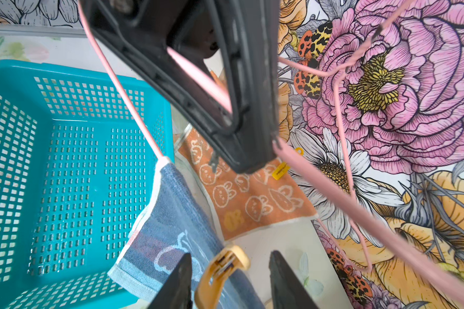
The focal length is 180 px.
Question: How far ahead of the fingertips is the green basket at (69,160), measured along the gripper's pointing direction? Round it.
Answer: ~24 centimeters

Question: Please say if the green basket is on the left or right of the tool.
Answer: Left

